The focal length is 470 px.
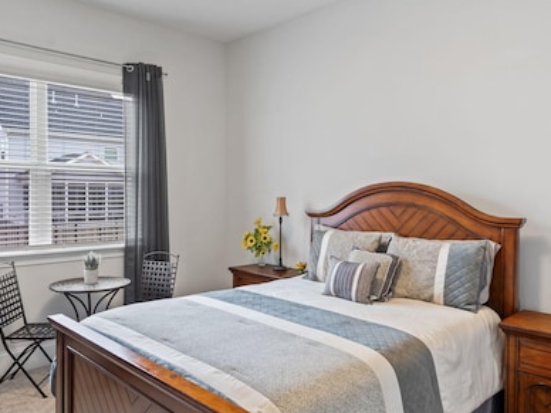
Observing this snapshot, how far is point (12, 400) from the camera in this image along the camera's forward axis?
9.91 ft

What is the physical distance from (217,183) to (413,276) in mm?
2519

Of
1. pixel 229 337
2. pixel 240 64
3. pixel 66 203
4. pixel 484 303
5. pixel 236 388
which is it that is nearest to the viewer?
pixel 236 388

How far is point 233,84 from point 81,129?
158cm

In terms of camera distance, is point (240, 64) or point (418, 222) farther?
point (240, 64)

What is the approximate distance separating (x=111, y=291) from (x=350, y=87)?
2443 millimetres

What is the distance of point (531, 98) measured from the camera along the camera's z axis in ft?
9.14

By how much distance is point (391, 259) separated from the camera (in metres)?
2.80

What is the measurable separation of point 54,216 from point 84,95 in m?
1.04

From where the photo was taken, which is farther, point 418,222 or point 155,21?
point 155,21

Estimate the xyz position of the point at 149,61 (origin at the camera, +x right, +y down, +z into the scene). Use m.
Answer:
(-1.13, -1.30, 4.21)

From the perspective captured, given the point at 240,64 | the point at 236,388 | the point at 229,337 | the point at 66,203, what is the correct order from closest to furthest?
the point at 236,388, the point at 229,337, the point at 66,203, the point at 240,64

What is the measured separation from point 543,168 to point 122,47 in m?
3.34

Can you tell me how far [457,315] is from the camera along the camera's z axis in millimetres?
2440

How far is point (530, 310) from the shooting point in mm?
2786

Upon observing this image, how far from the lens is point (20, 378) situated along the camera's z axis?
3419 millimetres

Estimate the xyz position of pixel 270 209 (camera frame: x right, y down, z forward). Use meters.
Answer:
(-0.05, 0.03, 4.39)

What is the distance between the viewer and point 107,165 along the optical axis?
4.06 meters

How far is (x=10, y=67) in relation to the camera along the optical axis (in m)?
3.48

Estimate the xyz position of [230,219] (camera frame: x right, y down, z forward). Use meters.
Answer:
(-0.46, 0.13, 4.80)

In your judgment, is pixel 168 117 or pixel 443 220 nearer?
pixel 443 220

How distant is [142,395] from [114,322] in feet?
2.00

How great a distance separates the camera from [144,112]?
405 centimetres
